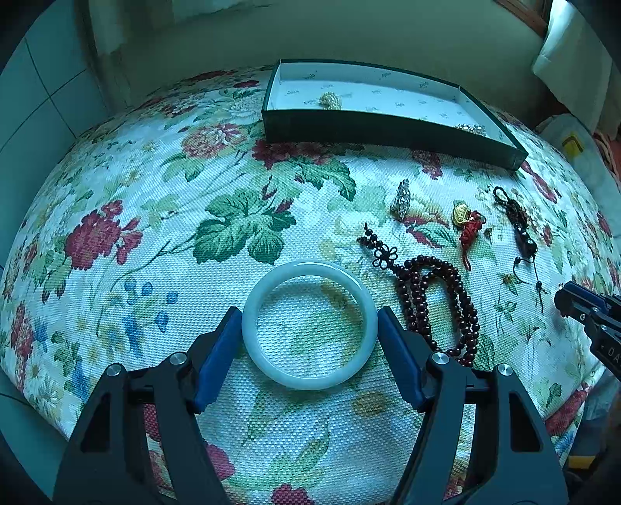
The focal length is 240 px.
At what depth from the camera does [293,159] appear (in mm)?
197

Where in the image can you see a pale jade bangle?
(311, 383)

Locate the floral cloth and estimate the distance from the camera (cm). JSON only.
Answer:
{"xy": [175, 202], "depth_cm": 17.0}

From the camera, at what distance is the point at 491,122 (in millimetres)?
251

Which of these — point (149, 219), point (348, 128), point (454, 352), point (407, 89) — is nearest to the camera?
point (454, 352)

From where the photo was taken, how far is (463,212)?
163mm

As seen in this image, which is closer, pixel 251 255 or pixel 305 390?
pixel 305 390

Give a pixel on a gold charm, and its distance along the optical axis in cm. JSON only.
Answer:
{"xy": [468, 225], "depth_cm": 15.5}

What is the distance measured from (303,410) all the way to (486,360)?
11.9cm

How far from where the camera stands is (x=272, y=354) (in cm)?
11.7

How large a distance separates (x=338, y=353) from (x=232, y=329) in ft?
0.186

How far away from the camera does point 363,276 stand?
5.60 inches

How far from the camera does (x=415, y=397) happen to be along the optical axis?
61 millimetres

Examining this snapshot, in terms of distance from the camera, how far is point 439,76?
468mm

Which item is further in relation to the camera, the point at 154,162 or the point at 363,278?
the point at 154,162

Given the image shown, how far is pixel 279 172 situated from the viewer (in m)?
0.188

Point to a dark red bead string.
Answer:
(439, 303)

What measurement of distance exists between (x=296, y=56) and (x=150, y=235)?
0.553m

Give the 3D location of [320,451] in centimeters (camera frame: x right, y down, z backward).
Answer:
(0.5, 10.2, -8.9)

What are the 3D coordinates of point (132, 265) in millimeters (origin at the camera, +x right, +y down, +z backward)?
(-130, 11, -140)

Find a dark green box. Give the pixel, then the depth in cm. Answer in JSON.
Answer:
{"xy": [388, 128], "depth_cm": 19.6}

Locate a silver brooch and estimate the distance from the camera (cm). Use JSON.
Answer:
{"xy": [402, 200], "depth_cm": 16.3}

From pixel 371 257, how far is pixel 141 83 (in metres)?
0.765
